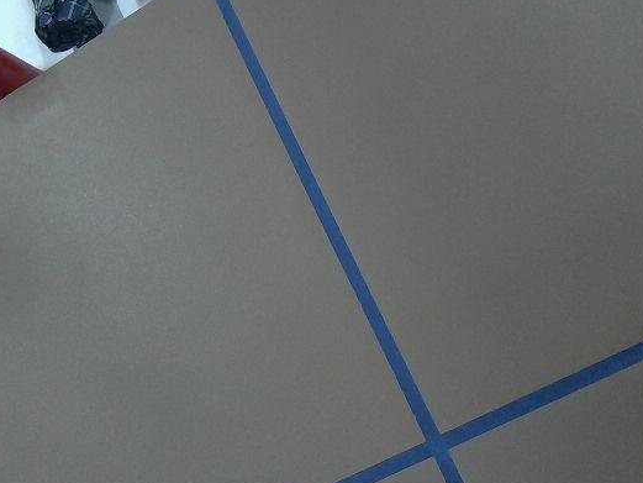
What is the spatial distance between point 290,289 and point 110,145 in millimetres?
193

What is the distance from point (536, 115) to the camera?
0.375 m

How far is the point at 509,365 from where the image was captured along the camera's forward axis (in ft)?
1.176

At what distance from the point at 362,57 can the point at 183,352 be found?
0.822ft

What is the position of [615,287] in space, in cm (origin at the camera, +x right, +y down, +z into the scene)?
(18.1, 2.8, 34.7)

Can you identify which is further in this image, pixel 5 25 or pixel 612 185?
pixel 5 25

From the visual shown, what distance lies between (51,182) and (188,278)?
0.150m

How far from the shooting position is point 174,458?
41.3 cm

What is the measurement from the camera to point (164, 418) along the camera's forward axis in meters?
0.420

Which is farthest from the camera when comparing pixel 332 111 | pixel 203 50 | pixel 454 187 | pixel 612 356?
pixel 203 50

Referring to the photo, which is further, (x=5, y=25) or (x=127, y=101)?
(x=5, y=25)

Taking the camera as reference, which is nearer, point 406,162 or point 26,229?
point 406,162

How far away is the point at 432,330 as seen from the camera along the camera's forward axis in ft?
1.229

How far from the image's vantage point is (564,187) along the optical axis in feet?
1.194

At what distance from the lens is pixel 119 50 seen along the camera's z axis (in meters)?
0.475

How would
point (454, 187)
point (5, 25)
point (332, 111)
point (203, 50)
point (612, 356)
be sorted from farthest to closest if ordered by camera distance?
1. point (5, 25)
2. point (203, 50)
3. point (332, 111)
4. point (454, 187)
5. point (612, 356)

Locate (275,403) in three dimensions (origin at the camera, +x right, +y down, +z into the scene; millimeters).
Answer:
(-31, 112, 398)

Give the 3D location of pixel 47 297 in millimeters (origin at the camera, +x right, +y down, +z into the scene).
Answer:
(-216, 44, 462)

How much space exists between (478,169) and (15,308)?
37.5 cm

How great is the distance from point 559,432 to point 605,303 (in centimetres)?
8.4

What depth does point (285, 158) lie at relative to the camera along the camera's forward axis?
421 mm

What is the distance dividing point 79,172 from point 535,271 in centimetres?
35.5

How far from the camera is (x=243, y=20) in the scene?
0.447m
